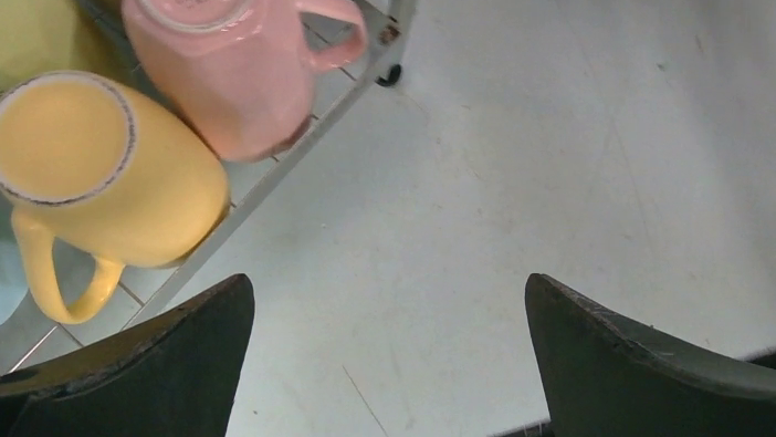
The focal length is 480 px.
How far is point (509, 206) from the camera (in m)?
0.368
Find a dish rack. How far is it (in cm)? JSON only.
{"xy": [0, 351], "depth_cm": 25.2}
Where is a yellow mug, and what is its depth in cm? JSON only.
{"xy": [107, 174], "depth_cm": 18.0}
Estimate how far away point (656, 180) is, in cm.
39.1
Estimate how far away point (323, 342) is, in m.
0.329
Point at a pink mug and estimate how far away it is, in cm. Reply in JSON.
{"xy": [211, 19], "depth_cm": 18.9}
